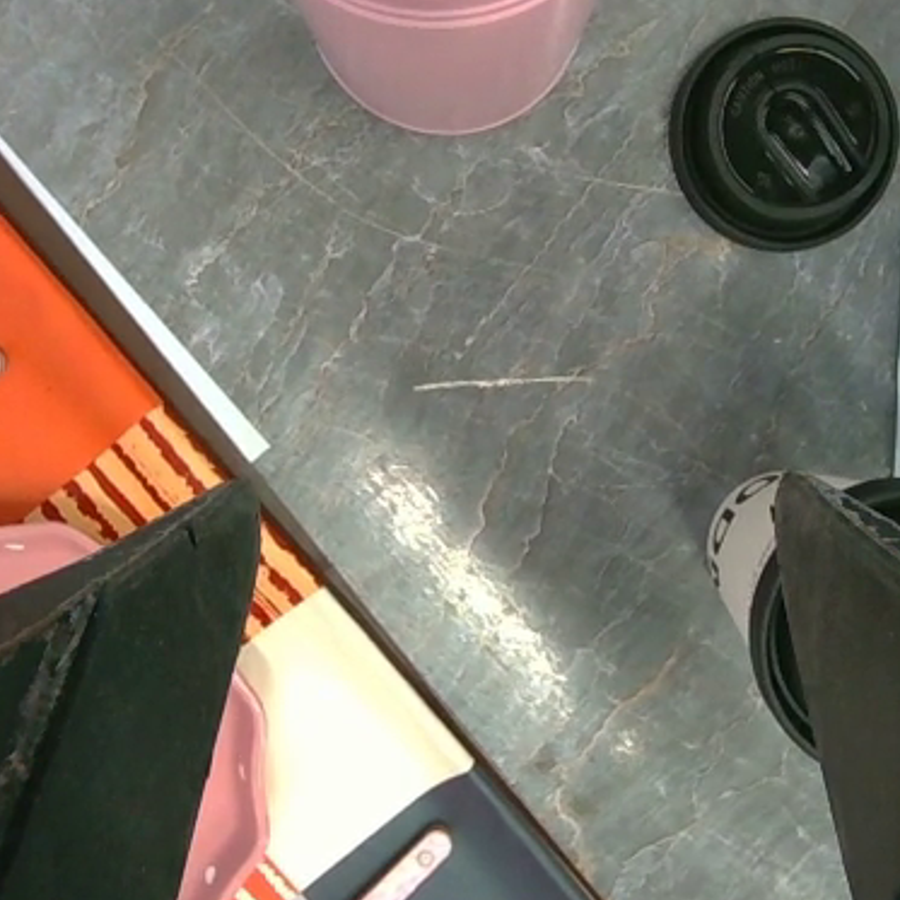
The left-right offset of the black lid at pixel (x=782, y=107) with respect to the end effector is 9.9 cm to the right.
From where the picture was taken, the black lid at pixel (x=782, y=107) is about 35.4 cm away.
